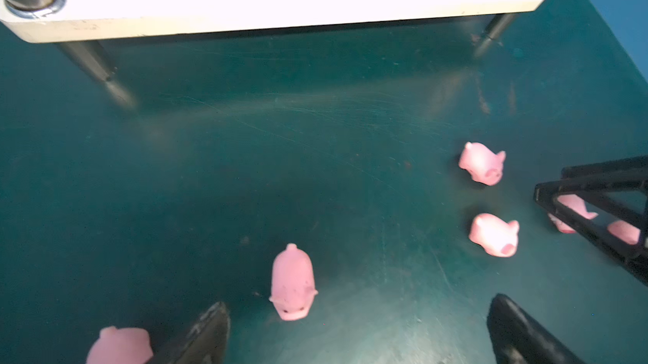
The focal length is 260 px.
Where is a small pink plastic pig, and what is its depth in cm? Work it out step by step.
Pixel: (494, 234)
Opposite edges: (489, 253), (499, 218)
Apparent size = √((499 - 489)² + (253 - 218)²) = 36 px
Actual size ≈ 3.2 cm
Depth = focal length · actual size / apparent size = 260 · 3.2 / 36 = 23.1 cm
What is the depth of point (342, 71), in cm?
28.6
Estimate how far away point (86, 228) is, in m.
0.188
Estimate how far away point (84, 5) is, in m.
0.175
